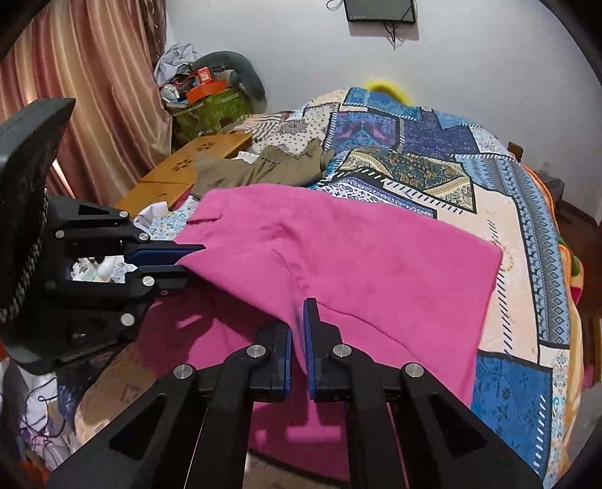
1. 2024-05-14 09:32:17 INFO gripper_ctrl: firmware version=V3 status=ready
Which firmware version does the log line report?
Version V3
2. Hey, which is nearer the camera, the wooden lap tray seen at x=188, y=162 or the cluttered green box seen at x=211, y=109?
The wooden lap tray
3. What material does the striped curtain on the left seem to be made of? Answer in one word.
Fabric
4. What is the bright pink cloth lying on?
The pink cloth is lying on the bed with the patchwork cover.
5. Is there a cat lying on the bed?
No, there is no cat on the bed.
